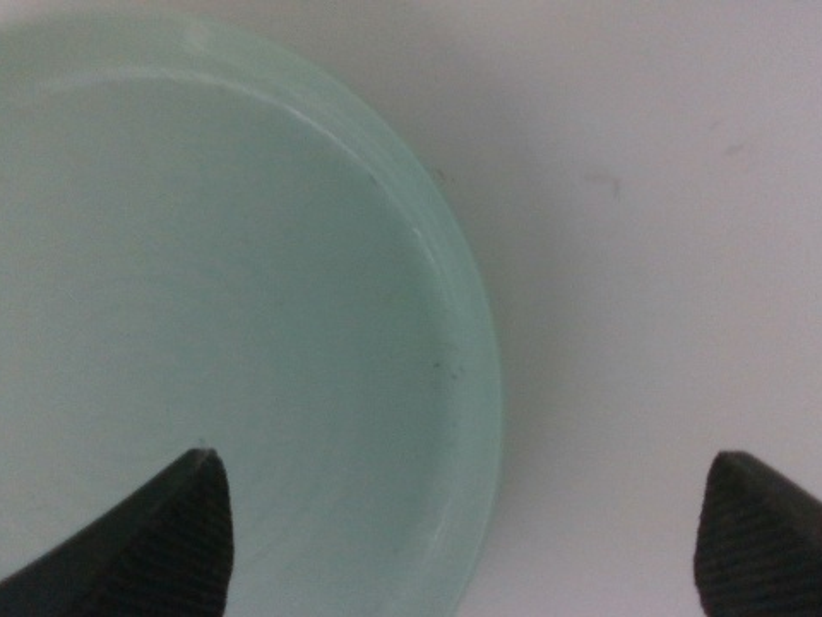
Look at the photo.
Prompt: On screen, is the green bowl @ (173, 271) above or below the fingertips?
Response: In the image, the green bowl @ (173, 271) is above the fingertips.

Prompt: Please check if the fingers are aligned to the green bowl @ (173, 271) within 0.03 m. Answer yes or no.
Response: No

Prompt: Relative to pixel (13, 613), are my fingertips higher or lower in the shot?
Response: The fingertips are higher in the shot.

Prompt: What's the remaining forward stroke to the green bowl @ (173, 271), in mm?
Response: Looks like 92 mm.

